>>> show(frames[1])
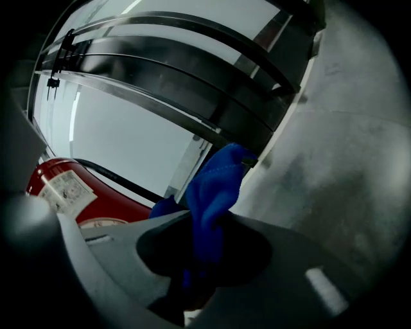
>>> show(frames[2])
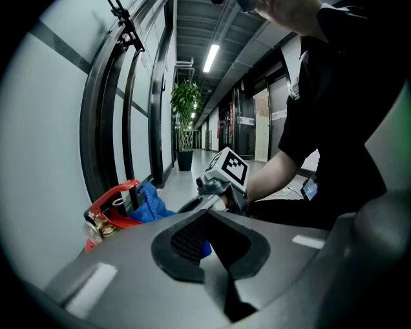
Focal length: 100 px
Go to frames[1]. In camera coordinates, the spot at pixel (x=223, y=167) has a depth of 9.9 centimetres.
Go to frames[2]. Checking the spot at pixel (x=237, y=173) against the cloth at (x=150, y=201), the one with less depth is the cloth at (x=150, y=201).
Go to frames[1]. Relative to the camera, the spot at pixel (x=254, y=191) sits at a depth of 26.0 centimetres.
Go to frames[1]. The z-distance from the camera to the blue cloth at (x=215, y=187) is 9.6 centimetres.
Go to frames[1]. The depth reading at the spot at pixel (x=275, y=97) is 23.4 centimetres.
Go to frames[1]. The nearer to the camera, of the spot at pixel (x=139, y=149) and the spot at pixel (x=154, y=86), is the spot at pixel (x=154, y=86).
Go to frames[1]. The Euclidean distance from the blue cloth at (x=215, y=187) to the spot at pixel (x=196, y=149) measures 22.2 centimetres.
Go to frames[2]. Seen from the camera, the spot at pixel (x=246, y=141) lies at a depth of 337.9 centimetres.
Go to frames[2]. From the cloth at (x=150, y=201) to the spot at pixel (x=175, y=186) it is 120.6 centimetres.
